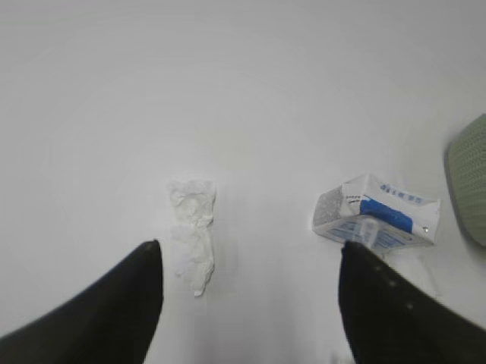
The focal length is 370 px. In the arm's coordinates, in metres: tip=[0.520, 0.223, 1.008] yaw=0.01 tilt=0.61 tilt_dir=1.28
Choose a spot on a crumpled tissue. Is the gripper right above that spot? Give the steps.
Crumpled tissue: at (194, 236)
Where the gripper would land: (197, 260)
Error right in the image ≈ -0.004 m
Error up in the image ≈ 0.022 m
Image right, in the arm's axes = (cos(yaw), sin(yaw)) = (cos(0.01), sin(0.01)) = (1.000, 0.010)
Image up, in the arm's axes = (-sin(yaw), cos(yaw)) = (-0.010, 1.000)
Move = error right × image right + error up × image up = -0.004 × (1.000, 0.010) + 0.022 × (-0.010, 1.000) = (-0.004, 0.022) m
Target = tip + move = (0.520, 0.223) + (-0.004, 0.022) = (0.516, 0.245) m
Distance to move = √((-0.004)² + 0.022²) = 0.022 m
Lined up (within 0.02 m)? 0.022 ≥ 0.02, so no
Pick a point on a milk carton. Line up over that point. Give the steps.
Milk carton: at (376, 217)
Where the gripper would land: (197, 260)
Error right in the image ≈ 0.121 m
Error up in the image ≈ 0.034 m
Image right, in the arm's axes = (cos(yaw), sin(yaw)) = (cos(0.01), sin(0.01)) = (1.000, 0.010)
Image up, in the arm's axes = (-sin(yaw), cos(yaw)) = (-0.010, 1.000)
Move = error right × image right + error up × image up = 0.121 × (1.000, 0.010) + 0.034 × (-0.010, 1.000) = (0.121, 0.035) m
Target = tip + move = (0.520, 0.223) + (0.121, 0.035) = (0.641, 0.258) m
Distance to move = √(0.121² + 0.035²) = 0.126 m
Lined up to begin with (within 0.02 m)? 0.126 ≥ 0.02, so no
